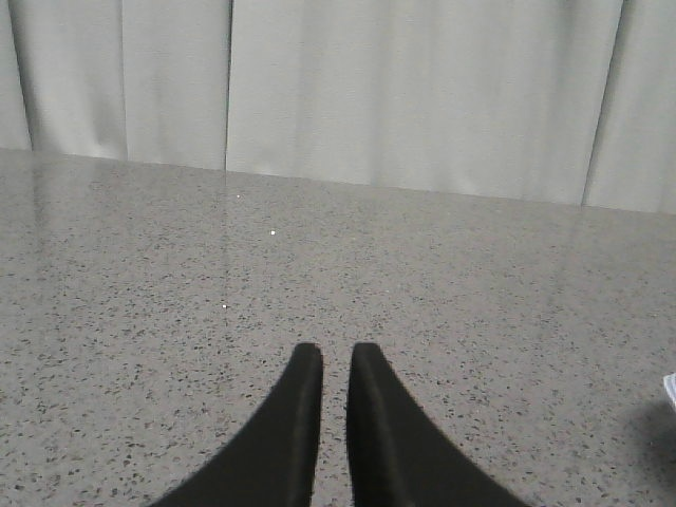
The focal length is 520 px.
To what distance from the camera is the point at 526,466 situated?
0.744 feet

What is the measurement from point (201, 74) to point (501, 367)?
0.455 m

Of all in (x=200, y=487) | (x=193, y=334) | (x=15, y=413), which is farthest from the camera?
(x=193, y=334)

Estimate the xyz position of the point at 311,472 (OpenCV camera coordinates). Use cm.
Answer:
(-0.4, 3.4, 7.4)

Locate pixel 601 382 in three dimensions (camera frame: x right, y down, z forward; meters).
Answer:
(0.145, 0.083, 0.290)

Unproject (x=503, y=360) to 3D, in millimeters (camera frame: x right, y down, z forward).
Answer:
(95, 74, 301)

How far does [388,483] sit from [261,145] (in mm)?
569

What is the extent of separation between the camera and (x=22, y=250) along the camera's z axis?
377mm

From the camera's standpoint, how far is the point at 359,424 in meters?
0.094

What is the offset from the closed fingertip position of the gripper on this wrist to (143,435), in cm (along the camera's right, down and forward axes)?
(-8.2, 5.3, 10.6)

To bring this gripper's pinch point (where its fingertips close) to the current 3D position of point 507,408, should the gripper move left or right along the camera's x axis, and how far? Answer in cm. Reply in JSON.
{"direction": "right", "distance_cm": 8.5}

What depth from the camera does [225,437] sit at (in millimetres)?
226

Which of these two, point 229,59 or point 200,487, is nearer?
point 200,487

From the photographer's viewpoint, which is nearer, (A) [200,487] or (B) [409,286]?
(A) [200,487]

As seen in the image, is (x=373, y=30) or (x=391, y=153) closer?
(x=373, y=30)

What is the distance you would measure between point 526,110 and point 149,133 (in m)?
0.436

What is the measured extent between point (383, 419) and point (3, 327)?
0.280m

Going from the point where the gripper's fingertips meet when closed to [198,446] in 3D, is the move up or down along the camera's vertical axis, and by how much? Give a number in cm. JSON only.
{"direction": "down", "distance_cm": 5.7}

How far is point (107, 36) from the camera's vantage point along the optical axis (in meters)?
0.569

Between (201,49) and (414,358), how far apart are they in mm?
435

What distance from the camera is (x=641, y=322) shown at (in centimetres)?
36.0

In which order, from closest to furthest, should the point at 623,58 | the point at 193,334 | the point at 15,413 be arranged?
the point at 15,413 → the point at 193,334 → the point at 623,58

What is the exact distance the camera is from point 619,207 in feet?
2.062

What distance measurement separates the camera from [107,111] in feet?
1.969

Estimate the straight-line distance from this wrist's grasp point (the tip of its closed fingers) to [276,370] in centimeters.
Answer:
16.4

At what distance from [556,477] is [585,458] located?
0.072 feet

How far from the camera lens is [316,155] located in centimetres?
61.4
